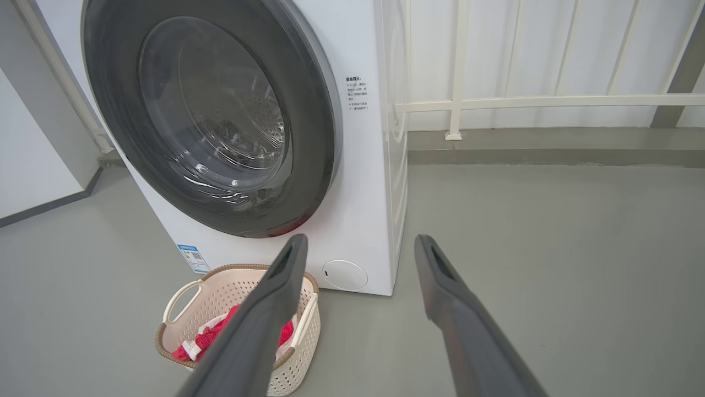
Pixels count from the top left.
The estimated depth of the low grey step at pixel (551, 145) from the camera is 1086 mm.
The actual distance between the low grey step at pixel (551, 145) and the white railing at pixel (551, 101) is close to 191 mm.
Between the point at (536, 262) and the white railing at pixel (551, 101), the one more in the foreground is the point at (536, 262).
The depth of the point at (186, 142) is 579 mm.
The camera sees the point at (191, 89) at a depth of 498 mm.
